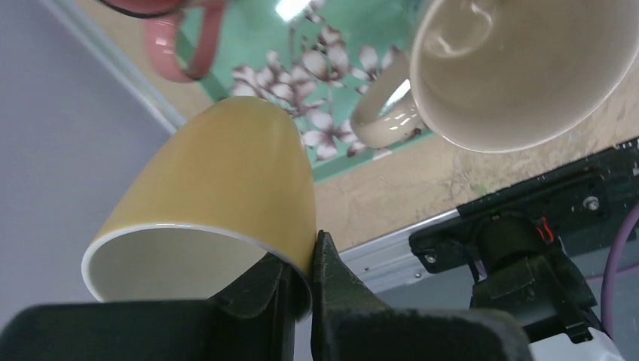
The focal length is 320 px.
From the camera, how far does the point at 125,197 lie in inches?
4.52

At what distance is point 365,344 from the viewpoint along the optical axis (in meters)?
0.03

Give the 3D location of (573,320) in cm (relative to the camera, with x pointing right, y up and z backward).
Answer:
(16.8, -9.3, -21.7)

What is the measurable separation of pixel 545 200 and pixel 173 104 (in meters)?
0.40

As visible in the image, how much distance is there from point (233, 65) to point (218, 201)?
22.5 centimetres

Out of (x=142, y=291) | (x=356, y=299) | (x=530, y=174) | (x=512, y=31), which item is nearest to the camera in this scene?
(x=356, y=299)

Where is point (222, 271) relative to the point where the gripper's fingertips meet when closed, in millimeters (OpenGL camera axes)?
(-44, -21, -16)

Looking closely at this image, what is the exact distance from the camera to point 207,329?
1.39 inches

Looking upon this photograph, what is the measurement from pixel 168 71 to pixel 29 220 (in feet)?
0.57

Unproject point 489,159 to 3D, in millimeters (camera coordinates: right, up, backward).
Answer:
(166, 24, -324)

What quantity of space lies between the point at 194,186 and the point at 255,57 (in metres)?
0.21

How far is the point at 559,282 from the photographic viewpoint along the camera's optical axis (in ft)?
0.77

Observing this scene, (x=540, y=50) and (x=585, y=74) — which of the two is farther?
(x=540, y=50)

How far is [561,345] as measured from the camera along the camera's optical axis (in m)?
0.22

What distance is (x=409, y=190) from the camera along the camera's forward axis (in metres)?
0.36

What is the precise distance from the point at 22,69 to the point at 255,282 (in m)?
0.34

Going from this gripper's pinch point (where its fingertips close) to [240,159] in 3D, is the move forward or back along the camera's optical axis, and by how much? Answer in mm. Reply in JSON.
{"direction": "back", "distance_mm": 23}

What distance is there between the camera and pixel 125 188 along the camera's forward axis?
321 millimetres

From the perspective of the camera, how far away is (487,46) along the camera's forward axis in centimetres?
25.2

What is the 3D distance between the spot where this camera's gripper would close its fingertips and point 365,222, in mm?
251

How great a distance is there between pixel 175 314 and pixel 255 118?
0.13 meters

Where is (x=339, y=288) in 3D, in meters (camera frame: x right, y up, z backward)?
(0.004, -0.027, -0.082)

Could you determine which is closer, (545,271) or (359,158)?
(545,271)

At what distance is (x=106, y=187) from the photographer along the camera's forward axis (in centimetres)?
30.5

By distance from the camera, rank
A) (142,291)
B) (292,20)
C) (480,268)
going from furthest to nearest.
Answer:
(480,268)
(292,20)
(142,291)

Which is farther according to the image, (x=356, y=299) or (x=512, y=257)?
(x=512, y=257)

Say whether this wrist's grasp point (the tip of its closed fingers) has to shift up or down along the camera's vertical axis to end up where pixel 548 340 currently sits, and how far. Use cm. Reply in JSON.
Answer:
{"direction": "down", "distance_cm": 8.5}
